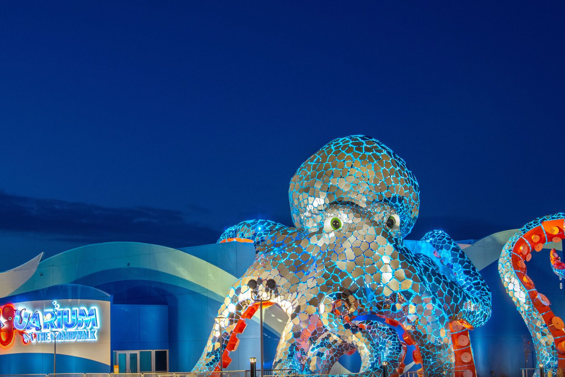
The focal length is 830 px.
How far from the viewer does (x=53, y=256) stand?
136ft

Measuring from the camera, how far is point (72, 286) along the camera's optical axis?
3698 cm

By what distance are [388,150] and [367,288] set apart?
15.9ft

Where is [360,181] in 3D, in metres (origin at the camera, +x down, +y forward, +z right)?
(-0.21, 27.51, 2.55)

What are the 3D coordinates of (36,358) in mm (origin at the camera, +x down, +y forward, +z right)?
(7874, 37894, -11393)

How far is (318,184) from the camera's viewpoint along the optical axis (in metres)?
27.8

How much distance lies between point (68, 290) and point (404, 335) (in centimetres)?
1669

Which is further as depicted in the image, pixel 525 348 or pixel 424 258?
pixel 525 348

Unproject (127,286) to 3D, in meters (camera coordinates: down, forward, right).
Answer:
(4.60, 38.59, -7.27)

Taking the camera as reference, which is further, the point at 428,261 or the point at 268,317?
the point at 268,317

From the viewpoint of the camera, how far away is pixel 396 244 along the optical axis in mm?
26768

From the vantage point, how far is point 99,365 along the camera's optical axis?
3627 centimetres

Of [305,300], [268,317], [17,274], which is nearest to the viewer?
[305,300]

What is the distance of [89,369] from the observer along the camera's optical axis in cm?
3643

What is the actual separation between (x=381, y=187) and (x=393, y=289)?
11.6 ft

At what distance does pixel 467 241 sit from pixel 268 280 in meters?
15.1

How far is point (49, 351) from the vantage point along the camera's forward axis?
123ft

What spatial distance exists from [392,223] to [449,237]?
384 cm

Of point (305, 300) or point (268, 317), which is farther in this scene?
point (268, 317)

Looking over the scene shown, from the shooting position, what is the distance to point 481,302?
93.1 ft

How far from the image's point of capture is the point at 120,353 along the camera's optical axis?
37.1 metres

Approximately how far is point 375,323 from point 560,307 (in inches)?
643

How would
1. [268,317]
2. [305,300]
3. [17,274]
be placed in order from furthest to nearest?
[17,274], [268,317], [305,300]
